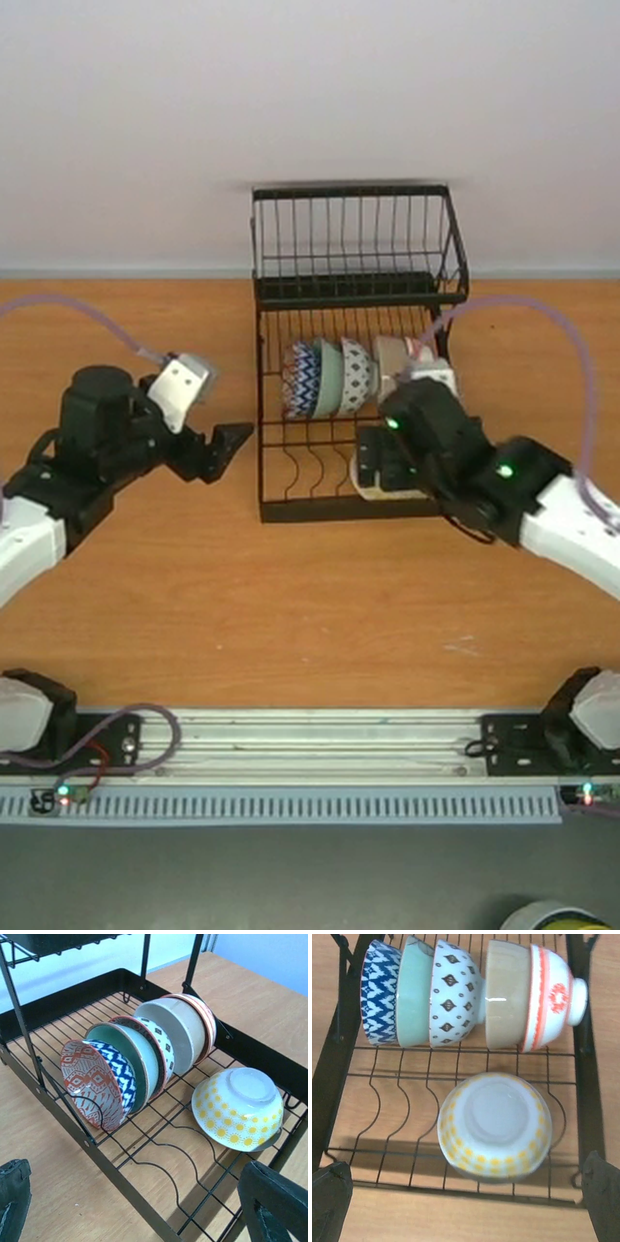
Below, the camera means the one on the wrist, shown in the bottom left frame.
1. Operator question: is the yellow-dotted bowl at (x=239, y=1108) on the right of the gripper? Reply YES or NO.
YES
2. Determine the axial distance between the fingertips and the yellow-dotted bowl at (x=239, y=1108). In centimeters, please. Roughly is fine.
18 cm
